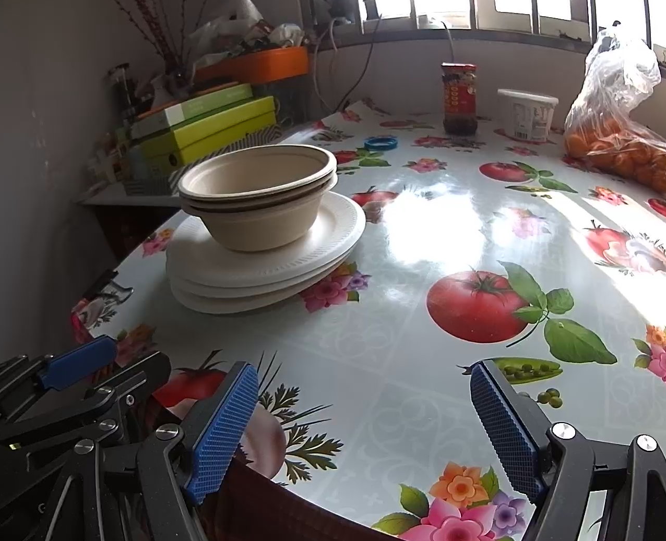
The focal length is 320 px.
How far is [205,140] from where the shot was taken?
534 mm

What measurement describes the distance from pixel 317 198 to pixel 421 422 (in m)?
0.162

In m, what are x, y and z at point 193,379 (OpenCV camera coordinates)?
(-0.089, 0.067, 0.181)

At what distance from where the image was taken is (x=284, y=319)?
212mm

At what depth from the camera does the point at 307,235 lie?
27.0cm

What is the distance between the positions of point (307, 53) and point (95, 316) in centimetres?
76.3

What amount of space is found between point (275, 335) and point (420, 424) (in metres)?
0.107

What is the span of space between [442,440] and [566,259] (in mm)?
181

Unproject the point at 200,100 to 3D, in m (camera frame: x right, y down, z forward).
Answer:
(-0.270, -0.336, 0.537)

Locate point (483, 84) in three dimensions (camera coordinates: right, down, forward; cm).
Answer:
(32.3, -42.0, 57.3)

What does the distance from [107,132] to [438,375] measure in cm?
121.7

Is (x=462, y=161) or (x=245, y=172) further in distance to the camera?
(x=462, y=161)

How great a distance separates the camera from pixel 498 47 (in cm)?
50.5

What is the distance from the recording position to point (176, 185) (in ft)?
1.664

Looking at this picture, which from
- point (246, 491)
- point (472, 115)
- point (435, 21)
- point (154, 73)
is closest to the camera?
point (246, 491)

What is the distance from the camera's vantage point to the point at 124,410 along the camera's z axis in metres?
0.109

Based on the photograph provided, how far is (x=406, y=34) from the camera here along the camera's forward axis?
0.588 meters

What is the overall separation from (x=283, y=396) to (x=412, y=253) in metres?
0.147

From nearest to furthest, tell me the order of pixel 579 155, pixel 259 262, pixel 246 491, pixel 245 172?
pixel 246 491 → pixel 259 262 → pixel 245 172 → pixel 579 155

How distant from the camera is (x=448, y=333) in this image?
17.7 cm

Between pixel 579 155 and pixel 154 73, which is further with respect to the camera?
pixel 154 73

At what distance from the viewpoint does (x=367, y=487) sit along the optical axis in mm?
114
